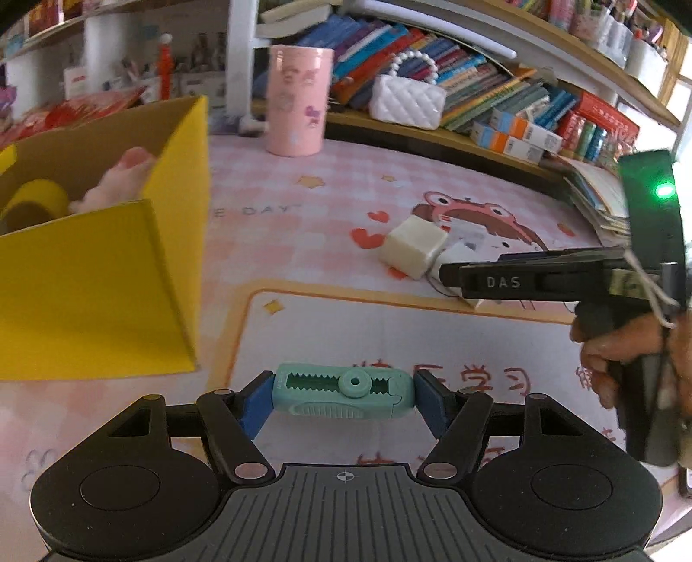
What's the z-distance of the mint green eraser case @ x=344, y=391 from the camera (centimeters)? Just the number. 12.7
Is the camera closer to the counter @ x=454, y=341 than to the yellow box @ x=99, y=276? Nope
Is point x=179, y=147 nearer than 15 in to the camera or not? Yep
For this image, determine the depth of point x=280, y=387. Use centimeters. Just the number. 12.8
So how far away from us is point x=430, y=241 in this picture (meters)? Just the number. 0.275
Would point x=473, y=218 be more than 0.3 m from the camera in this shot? Yep
